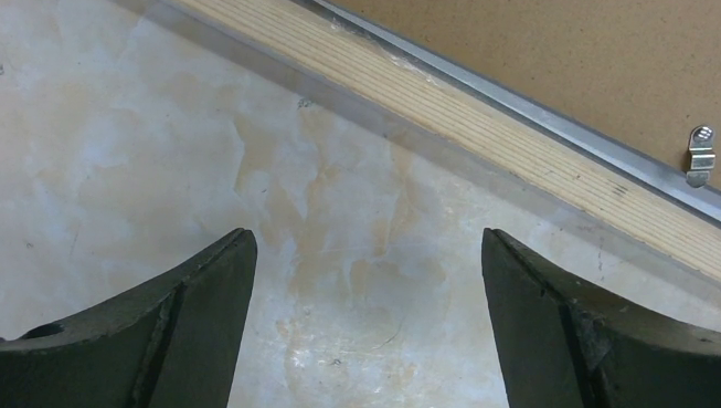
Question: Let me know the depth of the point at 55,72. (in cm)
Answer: Approximately 16.9 cm.

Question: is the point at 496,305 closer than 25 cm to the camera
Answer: Yes.

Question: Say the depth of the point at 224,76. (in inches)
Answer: Around 6.8 in.

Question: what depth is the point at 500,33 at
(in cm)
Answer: Somewhere near 17.6 cm.

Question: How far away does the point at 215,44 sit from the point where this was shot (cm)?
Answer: Looks like 17.1 cm.

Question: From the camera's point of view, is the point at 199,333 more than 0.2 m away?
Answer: No.

